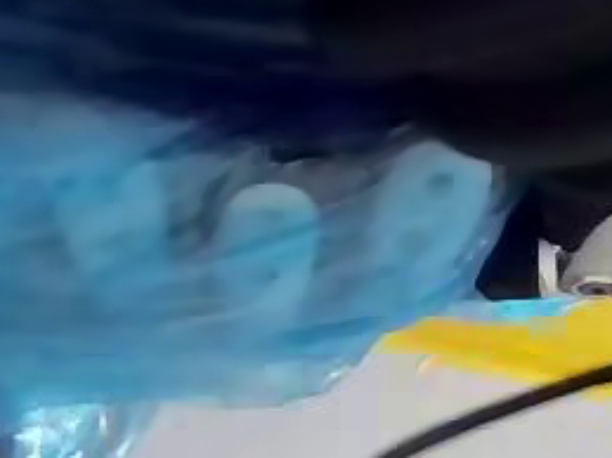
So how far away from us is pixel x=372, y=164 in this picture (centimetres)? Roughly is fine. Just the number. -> 8
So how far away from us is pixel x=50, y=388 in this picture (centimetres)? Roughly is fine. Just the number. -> 10
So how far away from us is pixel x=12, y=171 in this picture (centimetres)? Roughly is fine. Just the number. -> 8
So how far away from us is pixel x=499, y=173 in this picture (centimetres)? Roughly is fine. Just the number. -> 9
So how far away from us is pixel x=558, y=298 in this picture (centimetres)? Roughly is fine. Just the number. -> 11
